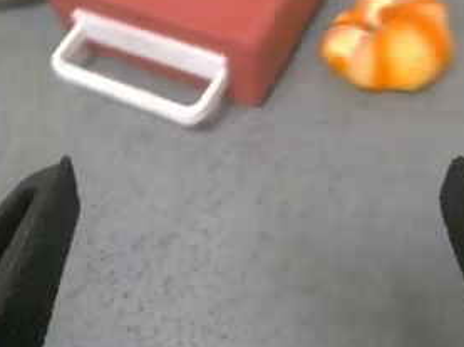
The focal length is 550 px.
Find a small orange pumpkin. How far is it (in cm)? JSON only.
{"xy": [386, 44], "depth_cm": 42.7}
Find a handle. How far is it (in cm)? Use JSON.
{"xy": [96, 29], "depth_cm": 46.7}
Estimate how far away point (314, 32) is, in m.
0.494
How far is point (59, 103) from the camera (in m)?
0.495
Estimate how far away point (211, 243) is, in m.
0.414
